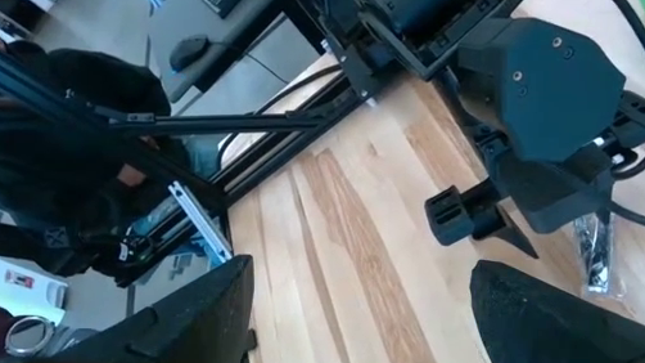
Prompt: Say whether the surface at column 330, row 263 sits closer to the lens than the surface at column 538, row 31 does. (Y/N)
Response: N

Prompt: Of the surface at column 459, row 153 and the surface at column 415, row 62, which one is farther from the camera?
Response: the surface at column 459, row 153

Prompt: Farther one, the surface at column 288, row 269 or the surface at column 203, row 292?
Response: the surface at column 288, row 269

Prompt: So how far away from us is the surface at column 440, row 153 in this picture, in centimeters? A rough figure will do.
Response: 51 cm

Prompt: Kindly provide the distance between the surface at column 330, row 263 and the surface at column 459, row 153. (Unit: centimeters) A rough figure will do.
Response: 21 cm

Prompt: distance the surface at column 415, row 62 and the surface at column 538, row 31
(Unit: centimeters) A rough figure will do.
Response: 8 cm

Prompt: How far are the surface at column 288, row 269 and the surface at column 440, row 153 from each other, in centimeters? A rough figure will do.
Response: 25 cm

